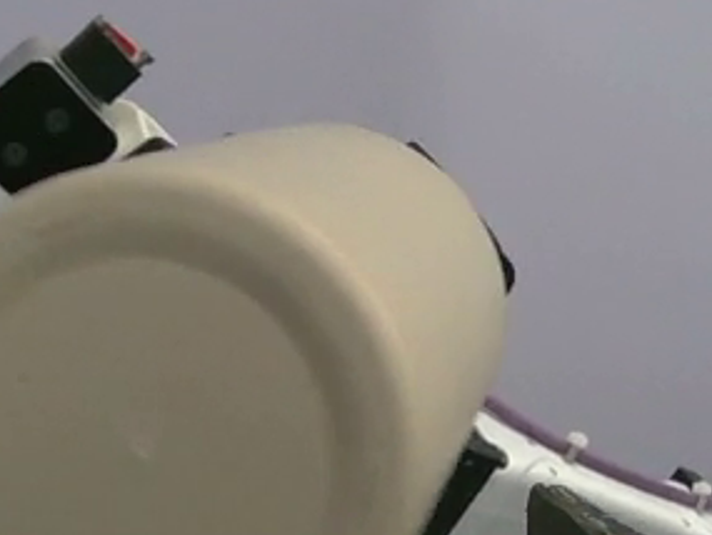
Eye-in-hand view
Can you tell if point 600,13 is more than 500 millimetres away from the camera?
yes

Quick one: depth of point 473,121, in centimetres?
80.0

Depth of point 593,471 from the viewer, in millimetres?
472

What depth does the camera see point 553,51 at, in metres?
0.787

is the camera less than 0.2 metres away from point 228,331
yes

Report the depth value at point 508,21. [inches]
30.9

